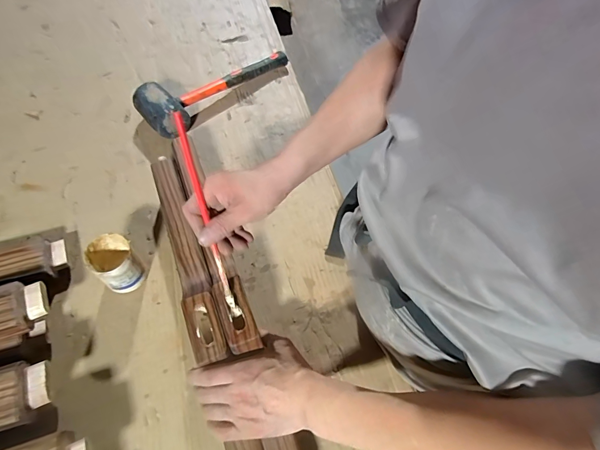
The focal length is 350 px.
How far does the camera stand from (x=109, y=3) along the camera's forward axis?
3.254 ft

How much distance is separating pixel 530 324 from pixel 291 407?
0.832 ft

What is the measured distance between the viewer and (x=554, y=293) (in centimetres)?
22.8

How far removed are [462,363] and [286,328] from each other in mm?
249

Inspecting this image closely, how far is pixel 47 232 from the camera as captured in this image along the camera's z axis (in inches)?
23.47

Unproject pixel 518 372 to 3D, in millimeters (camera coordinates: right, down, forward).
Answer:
(189, 128, 305)

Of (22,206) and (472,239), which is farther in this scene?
(22,206)

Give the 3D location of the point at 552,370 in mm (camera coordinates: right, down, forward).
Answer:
(207, 119, 288)

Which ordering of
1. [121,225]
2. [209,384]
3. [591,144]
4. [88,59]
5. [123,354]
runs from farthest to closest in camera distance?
[88,59] > [121,225] > [123,354] > [209,384] > [591,144]

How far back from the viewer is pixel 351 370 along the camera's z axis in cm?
48.7

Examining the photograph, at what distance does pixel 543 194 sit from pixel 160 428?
49.0 centimetres

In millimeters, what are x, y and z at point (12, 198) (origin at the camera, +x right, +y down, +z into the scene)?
(-516, -48, 631)

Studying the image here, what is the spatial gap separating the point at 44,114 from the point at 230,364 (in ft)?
2.30

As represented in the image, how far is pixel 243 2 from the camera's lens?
1015mm

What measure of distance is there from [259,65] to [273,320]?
1.897ft

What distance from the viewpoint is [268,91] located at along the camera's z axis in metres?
0.79

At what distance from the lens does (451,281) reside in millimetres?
303

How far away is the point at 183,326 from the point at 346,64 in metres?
2.06

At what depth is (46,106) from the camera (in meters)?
0.76

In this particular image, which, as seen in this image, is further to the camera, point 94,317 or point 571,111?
point 94,317

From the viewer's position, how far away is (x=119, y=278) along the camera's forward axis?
0.50 metres

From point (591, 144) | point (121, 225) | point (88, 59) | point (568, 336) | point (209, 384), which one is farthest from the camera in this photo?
point (88, 59)

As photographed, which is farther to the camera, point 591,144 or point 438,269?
point 438,269
